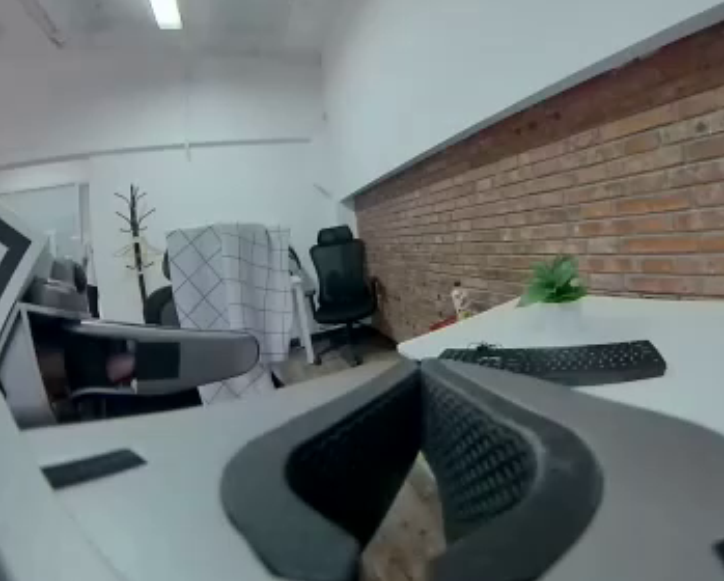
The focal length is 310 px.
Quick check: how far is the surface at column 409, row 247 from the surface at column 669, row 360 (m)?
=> 1.780 m
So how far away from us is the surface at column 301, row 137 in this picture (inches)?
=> 119.0 in
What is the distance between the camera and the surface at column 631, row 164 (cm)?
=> 63.1 cm
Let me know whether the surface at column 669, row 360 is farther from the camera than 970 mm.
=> nope
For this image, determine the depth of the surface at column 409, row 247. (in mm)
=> 2128 mm
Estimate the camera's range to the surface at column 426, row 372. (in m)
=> 0.109 m
